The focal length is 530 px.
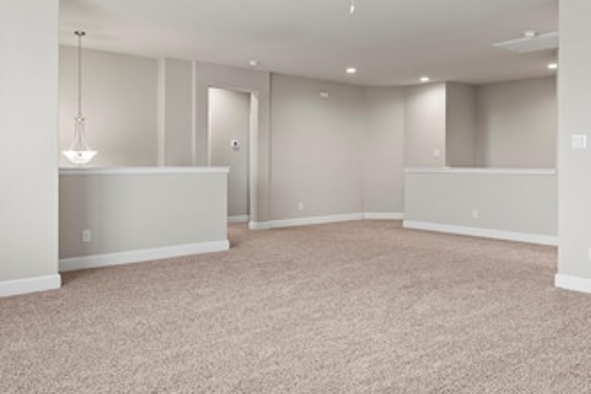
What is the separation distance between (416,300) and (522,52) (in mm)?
4391

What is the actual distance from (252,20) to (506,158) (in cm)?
636

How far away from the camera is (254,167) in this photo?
8.91 m

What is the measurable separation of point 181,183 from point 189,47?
1947 millimetres

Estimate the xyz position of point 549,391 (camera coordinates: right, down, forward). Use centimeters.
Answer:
(122, 92, 251)

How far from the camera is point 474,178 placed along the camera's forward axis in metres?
7.88

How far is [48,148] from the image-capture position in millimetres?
4634

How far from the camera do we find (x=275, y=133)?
359 inches

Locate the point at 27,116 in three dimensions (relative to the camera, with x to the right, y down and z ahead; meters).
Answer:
(-2.22, -0.69, 4.51)

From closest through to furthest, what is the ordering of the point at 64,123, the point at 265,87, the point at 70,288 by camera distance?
the point at 70,288, the point at 64,123, the point at 265,87

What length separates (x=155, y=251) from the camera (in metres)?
6.17

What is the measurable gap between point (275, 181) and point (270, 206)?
1.45 feet

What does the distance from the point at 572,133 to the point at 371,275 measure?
2217 mm

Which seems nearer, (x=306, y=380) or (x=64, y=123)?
(x=306, y=380)

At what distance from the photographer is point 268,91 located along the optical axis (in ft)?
29.4

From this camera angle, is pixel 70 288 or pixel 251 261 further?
pixel 251 261

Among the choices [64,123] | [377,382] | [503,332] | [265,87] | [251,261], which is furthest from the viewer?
[265,87]

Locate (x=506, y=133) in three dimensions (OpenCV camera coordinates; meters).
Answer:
(4.10, -1.23, 9.85)

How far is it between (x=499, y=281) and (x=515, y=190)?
302cm

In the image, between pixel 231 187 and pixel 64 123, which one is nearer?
pixel 64 123

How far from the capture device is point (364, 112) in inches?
412

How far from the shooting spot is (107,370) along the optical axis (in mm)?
2916

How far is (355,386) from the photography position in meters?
2.63
